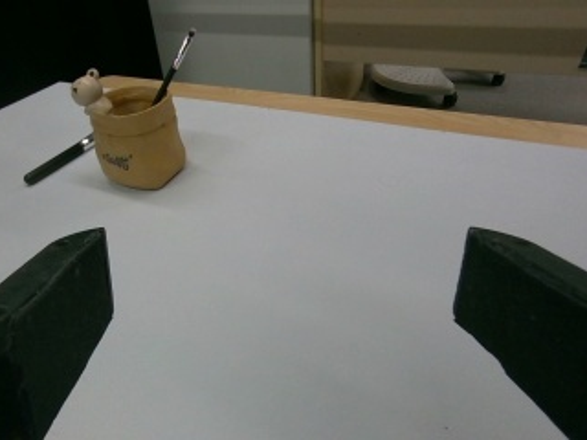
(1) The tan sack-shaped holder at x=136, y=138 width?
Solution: Just about 7.7cm.
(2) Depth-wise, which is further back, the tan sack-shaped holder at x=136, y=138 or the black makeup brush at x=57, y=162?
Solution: The black makeup brush is further away.
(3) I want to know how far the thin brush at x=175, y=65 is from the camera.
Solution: Roughly 35.9cm.
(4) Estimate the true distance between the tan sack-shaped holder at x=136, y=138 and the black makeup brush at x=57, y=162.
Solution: The distance is about 14.1cm.
